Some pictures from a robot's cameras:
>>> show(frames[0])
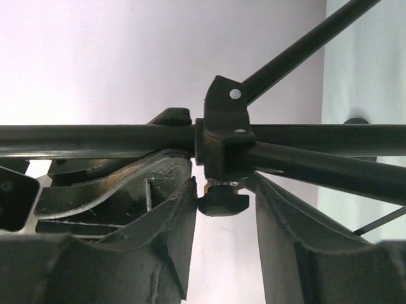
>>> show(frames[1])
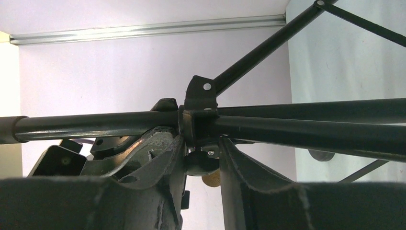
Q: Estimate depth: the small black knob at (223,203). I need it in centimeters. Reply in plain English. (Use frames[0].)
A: 13.9 centimetres.
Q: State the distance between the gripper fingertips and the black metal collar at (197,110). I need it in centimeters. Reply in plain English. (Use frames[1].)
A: Close to 2.3 centimetres.
